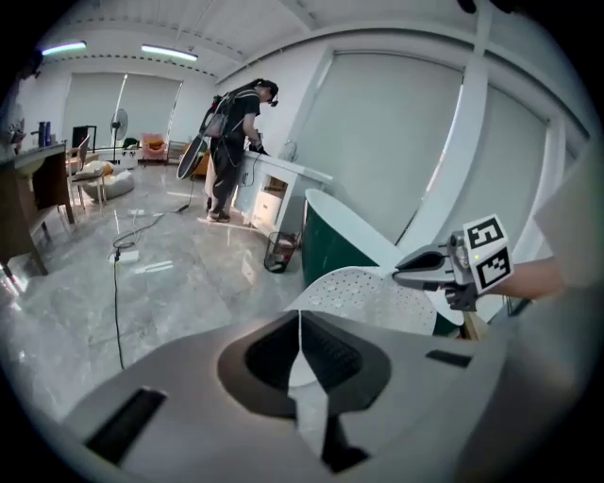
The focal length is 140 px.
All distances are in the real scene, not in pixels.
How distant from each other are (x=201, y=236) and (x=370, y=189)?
163.0 centimetres

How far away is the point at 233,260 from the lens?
3.478ft

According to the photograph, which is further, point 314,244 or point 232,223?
point 232,223

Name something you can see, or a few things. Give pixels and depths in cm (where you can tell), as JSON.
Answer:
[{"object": "mat", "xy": [378, 299]}, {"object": "person", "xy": [231, 132], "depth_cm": 99.6}]

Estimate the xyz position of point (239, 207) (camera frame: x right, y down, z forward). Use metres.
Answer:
(-0.681, -0.377, 1.474)

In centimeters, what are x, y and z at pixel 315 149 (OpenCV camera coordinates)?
(17.0, -106.9, 148.4)

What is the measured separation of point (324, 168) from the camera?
1471 mm

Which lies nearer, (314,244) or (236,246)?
(314,244)

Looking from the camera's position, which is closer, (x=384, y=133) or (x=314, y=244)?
(x=314, y=244)

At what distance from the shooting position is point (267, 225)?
1.239m

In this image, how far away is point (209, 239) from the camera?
45.66 inches

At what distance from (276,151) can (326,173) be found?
2.389ft

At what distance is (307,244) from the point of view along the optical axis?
2.510 ft

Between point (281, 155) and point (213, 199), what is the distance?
0.905 m

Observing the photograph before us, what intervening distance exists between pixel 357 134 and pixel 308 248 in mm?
1305

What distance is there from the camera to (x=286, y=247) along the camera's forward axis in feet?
3.570

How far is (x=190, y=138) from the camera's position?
9.701 ft

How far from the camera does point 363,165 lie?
1.219 m
